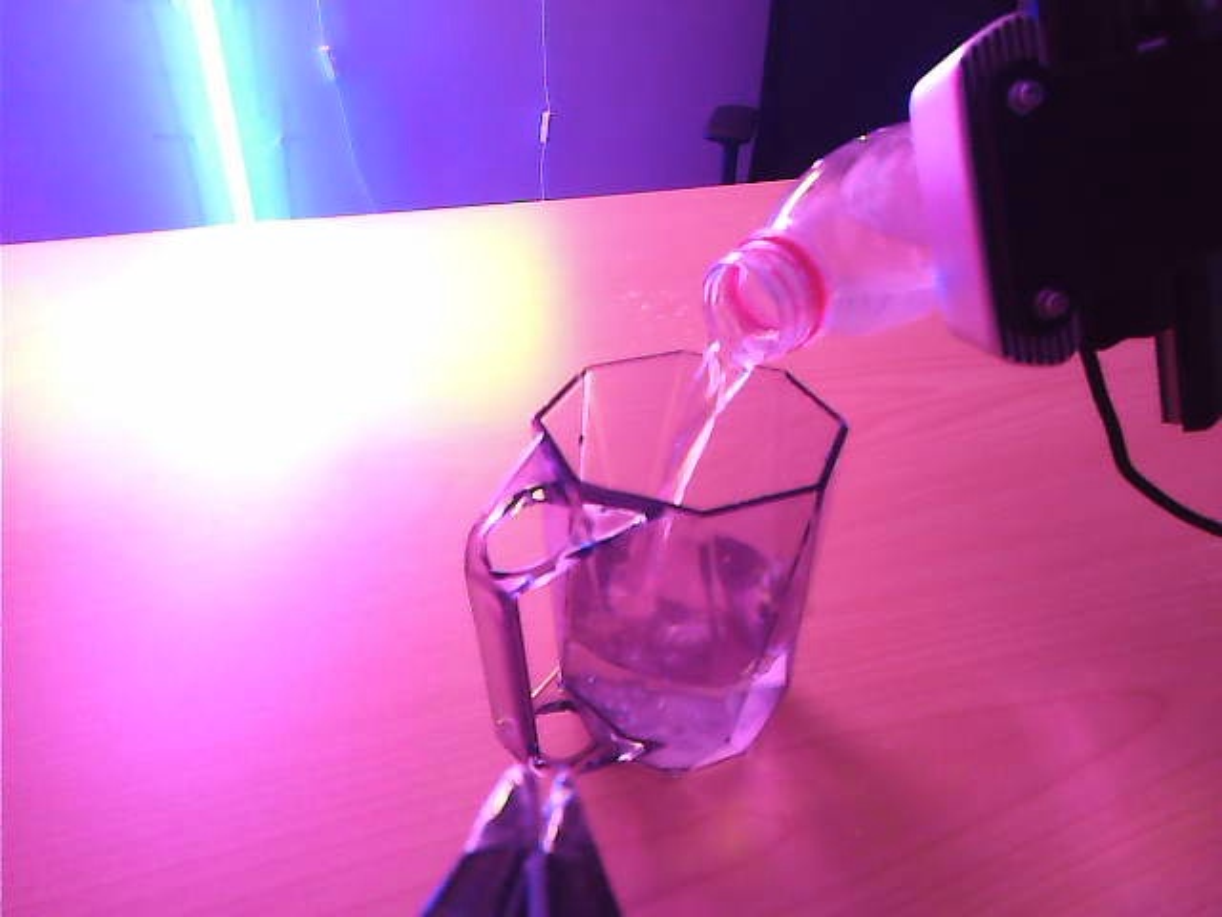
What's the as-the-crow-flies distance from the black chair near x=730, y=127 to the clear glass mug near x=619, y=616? approximately 1.496 m
